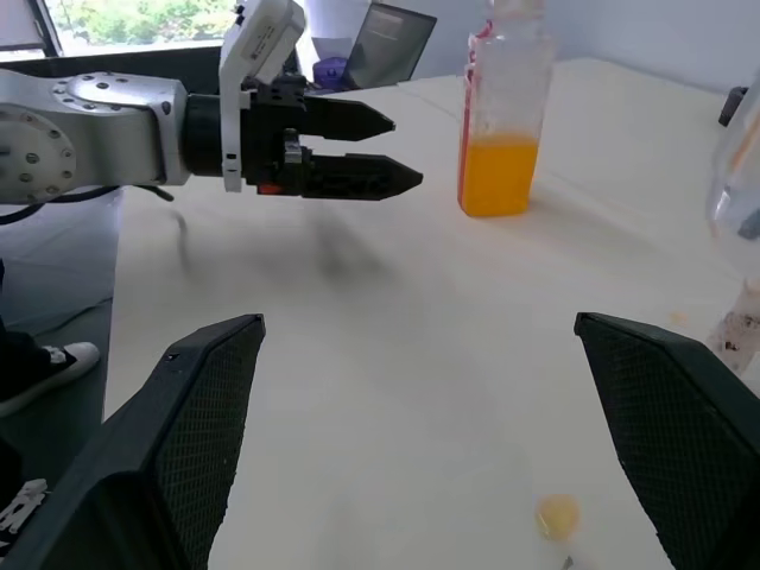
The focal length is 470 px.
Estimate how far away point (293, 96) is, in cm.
28.4
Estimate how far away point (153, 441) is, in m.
0.058
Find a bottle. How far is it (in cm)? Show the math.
Position in the image: (507, 76)
Edge pixels: (465, 102), (543, 112)
Size in the image = sqrt((543 - 465)^2 + (112 - 102)^2) = 79 px
Physical size: about 5.8 cm
Depth = focal length * physical size / size in the image = 470 * 5.8 / 79 = 34.5 cm
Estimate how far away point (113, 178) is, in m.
0.276
